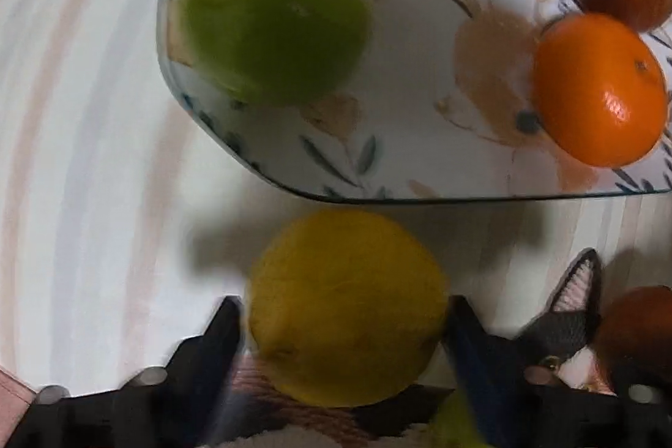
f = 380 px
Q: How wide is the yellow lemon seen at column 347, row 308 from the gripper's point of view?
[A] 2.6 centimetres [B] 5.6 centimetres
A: B
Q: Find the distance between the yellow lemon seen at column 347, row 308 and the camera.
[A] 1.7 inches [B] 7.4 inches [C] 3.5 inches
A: C
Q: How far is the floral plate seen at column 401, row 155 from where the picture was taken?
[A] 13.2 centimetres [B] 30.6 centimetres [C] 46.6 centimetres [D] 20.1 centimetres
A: A
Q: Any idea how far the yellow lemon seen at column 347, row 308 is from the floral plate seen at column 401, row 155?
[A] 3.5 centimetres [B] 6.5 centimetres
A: B
